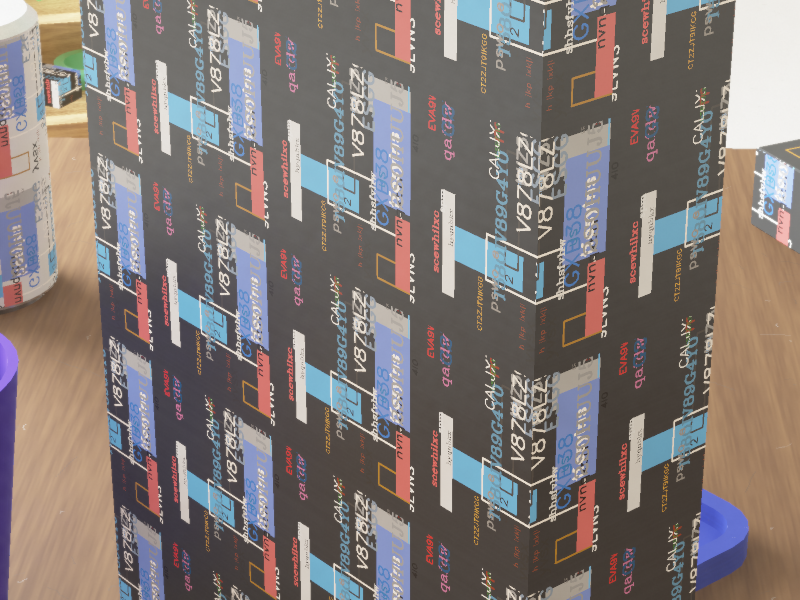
(1) Give an estimate of the distance between the spot at pixel (545, 147) and the spot at pixel (457, 476). Measure in centimetres. Roughly is fine.
Solution: About 9cm, straight-line.
(2) What's the distance to the spot at pixel (564, 251) from the camera position? Measure in centimetres. Roughly is fine.
Solution: It's about 47cm away.
(3) How far off is the spot at pixel (324, 249) from the spot at pixel (130, 175)? Measure in centimetres. Roughly is fine.
Solution: It comes to 9cm.
(4) From where the camera stands, is the spot at pixel (130, 175) or the spot at pixel (457, 476) closer?
Solution: That would be the spot at pixel (457, 476).
(5) Work out how far the spot at pixel (140, 319) is from the camera's viewpoint. Measure in centimetres. Roughly is fine.
Solution: The spot at pixel (140, 319) sits about 61cm away.
(6) Find the depth of the spot at pixel (324, 249). Measure in centimetres. Roughly is fine.
Solution: Depth: 53cm.
